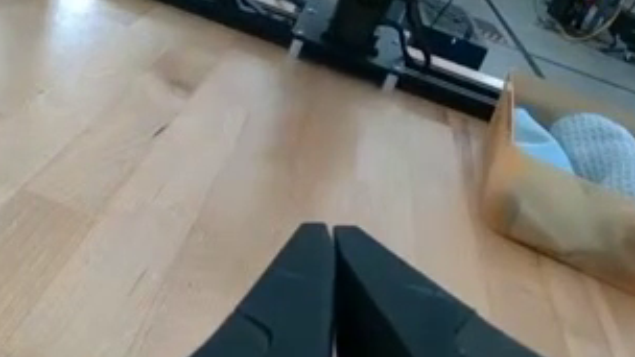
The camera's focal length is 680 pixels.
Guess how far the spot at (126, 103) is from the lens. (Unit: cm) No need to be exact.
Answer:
51 centimeters
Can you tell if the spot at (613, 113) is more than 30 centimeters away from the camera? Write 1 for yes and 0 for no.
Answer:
1
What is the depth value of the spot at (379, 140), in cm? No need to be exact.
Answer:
62 centimeters
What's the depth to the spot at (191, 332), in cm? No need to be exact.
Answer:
33 centimeters
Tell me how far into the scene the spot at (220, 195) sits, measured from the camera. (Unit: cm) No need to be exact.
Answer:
44 centimeters
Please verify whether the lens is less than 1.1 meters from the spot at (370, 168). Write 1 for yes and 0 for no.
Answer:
1
